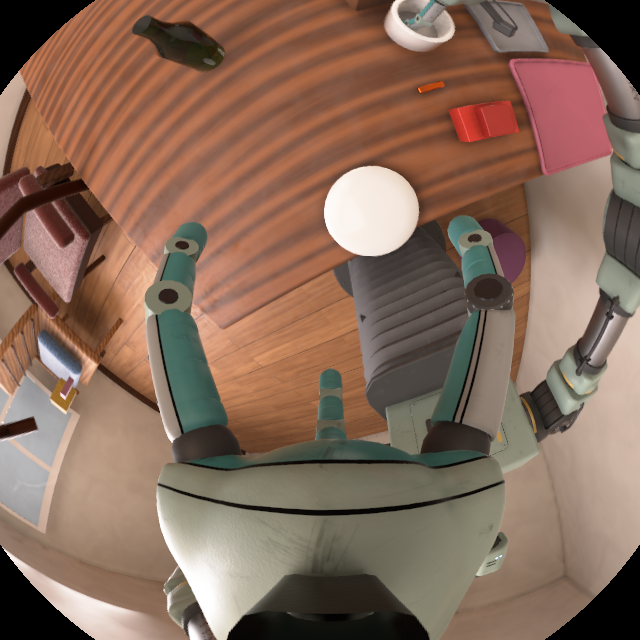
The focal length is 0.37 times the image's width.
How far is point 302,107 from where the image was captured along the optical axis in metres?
0.253

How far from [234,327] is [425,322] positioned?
1485mm

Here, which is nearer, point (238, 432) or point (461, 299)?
point (461, 299)

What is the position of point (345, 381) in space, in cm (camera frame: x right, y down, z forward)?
(23.1, 55.6, 207.5)

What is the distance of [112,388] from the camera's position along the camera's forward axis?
7.365ft

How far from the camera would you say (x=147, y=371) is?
7.088 feet

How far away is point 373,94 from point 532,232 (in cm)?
152.3

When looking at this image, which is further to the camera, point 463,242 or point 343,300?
point 343,300

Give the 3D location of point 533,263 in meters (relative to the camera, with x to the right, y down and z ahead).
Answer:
(1.511, -0.400, 1.149)

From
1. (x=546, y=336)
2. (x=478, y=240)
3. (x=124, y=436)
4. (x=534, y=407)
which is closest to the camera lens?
(x=478, y=240)

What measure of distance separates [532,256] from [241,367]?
2.489 meters

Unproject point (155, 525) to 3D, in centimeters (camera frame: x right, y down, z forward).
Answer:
(-222.0, 277.3, 173.3)

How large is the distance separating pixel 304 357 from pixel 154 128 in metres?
1.740

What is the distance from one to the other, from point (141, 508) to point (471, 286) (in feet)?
12.612

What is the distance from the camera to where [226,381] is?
214.8 cm

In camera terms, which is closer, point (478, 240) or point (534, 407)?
point (478, 240)

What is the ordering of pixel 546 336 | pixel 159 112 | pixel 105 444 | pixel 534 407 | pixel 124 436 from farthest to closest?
pixel 124 436 → pixel 105 444 → pixel 546 336 → pixel 534 407 → pixel 159 112

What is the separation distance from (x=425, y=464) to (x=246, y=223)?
0.433 m

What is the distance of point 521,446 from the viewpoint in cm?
25.2

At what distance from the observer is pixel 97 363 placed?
126.2 centimetres

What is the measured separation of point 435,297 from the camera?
430mm

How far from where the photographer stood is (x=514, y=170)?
274 millimetres

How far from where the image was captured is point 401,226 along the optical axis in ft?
1.205
